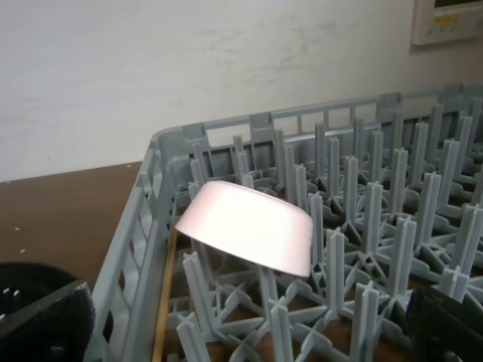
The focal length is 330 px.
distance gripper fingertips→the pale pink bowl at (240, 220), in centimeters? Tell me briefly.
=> It's 14.1 cm.
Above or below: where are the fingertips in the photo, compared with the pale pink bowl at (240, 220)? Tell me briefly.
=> The fingertips appear below the pale pink bowl at (240, 220) in the photo.
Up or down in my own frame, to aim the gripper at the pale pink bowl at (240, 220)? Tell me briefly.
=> Go down.
